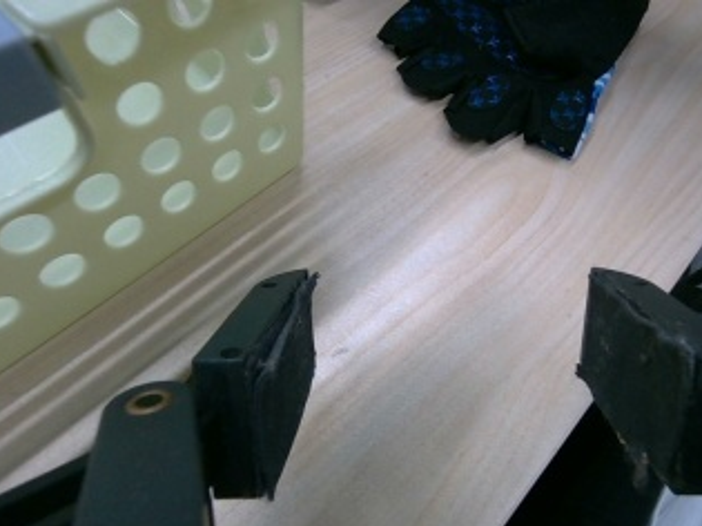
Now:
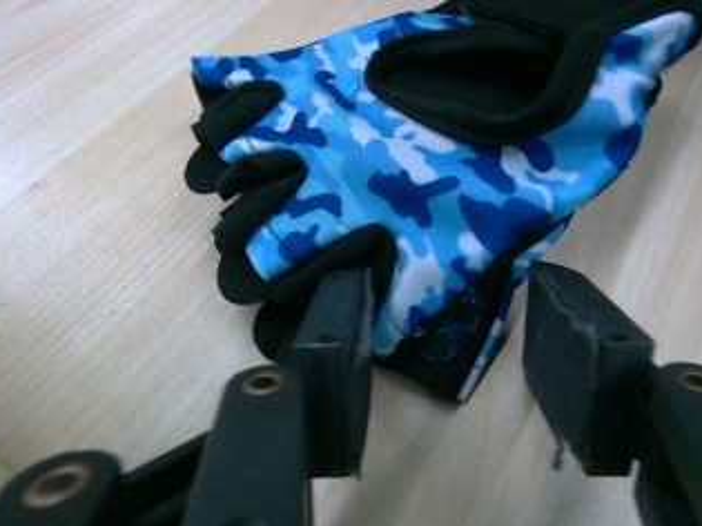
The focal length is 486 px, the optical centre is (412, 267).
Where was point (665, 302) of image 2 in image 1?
[663, 143]
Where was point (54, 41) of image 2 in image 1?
out of view
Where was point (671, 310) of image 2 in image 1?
[667, 148]
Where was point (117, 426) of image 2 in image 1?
[329, 129]
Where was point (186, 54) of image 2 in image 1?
out of view
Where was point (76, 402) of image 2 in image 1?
[304, 113]
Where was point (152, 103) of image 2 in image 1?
out of view
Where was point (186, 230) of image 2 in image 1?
[369, 44]
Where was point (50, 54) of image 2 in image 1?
out of view
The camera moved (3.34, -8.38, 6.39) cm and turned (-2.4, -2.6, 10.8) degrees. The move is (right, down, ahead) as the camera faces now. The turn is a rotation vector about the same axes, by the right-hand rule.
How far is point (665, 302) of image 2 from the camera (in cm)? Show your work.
In image 1: (663, 143)
Lens distortion: small
Without the rotation = (663, 143) rotated by (2.4, 2.6, -10.8) degrees = (664, 69)
Parallax in y = 69 - 302 = -233 px
Pixels from centre = 69 - 267 = -198 px
Depth = (focal length * move down - pixels from centre * move ahead) / parallax = (486 * (-8.38) - (-198) * 6.39) / (-233) = (-4072.68 - (-1265.22)) / (-233) = -2807.46 / (-233) = 12.0 cm
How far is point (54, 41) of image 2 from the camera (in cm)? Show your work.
In image 1: out of view, so can't triangulate
Depth by eye: about 15.9 cm
